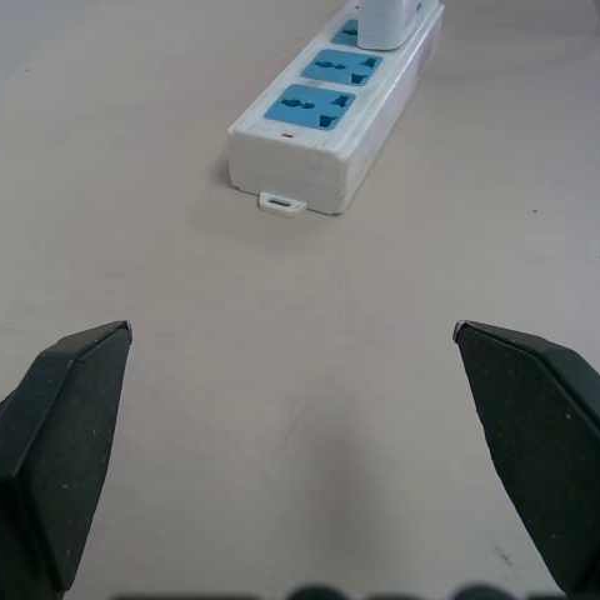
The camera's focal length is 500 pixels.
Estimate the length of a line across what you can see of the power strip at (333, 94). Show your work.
True span ≈ 5.8 cm
Opposite edges: (287, 68), (390, 127)
Span in pixels = √((390 − 287)² + (127 − 68)²) = 119 px
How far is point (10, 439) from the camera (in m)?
0.06
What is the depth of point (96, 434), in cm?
8.0
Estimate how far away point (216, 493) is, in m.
0.14
